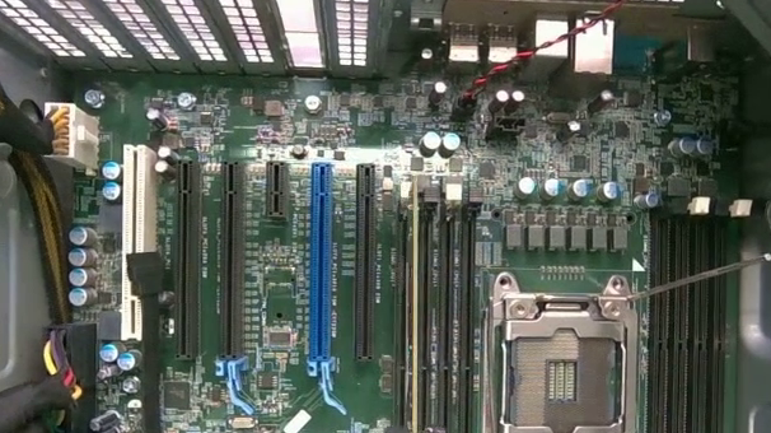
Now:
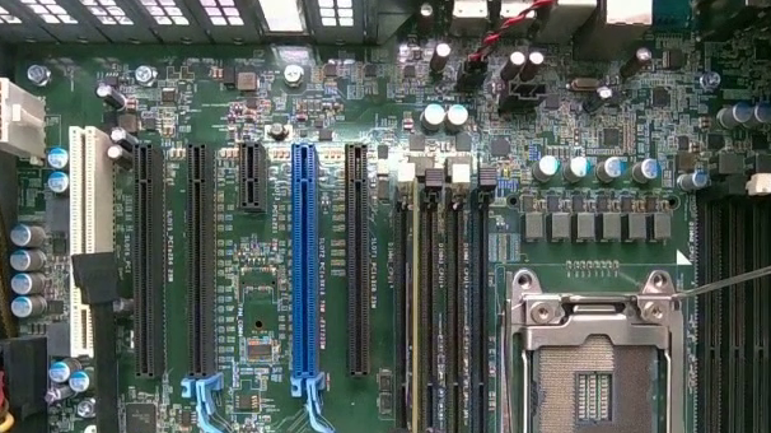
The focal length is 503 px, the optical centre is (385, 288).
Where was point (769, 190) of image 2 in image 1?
[706, 211]
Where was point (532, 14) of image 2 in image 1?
[515, 62]
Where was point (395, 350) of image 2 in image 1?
[395, 339]
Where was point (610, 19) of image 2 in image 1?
[577, 69]
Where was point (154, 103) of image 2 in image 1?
[193, 125]
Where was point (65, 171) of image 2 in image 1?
[118, 182]
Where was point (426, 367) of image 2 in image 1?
[421, 353]
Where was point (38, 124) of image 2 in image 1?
[95, 141]
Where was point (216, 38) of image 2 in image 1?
[247, 71]
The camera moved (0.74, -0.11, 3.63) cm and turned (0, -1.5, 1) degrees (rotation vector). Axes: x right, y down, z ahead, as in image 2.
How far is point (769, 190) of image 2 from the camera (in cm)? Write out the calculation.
Match in image 1: (706, 211)
Lens distortion: small
Corrected for the turn = (706, 211) rotated by (0, 1.5, -1) degrees = (723, 204)
Shift in x = 723 − 769 = -46 px
Pixels from centre = 723 − 385 = 338 px
Depth = (focal length × move right − pixels from centre × move ahead) / shift = (503 × 0.74 − 338 × 3.63) / (-46) = (372.22 − 1226.94) / (-46) = -854.72 / (-46) = 18.6 cm
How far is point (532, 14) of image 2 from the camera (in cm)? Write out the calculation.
Match in image 1: (515, 62)
Lens distortion: small
Corrected for the turn = (515, 62) rotated by (0, 1.5, -1) degrees = (525, 58)
Shift in y = 58 − 14 = 44 px
Pixels from centre = 58 − 288 = -230 px
Depth = (focal length × move down − pixels from centre × move ahead) / shift = (503 × (-0.11) − (-230) × 3.63) / 44 = (-55.33 − (-834.9)) / 44 = 779.57 / 44 = 17.7 cm
